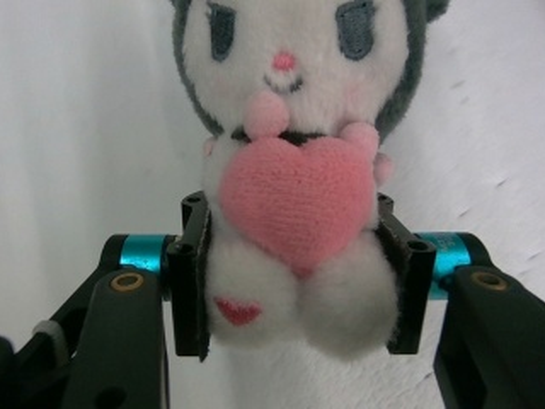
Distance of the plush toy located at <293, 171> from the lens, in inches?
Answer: 2.7 in
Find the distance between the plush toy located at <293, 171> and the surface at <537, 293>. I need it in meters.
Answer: 0.120 m
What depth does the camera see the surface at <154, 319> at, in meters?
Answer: 0.059 m
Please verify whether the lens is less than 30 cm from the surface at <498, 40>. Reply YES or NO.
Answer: YES
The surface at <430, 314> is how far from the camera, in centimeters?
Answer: 12.2 cm
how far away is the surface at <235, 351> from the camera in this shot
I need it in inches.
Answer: 5.1 in
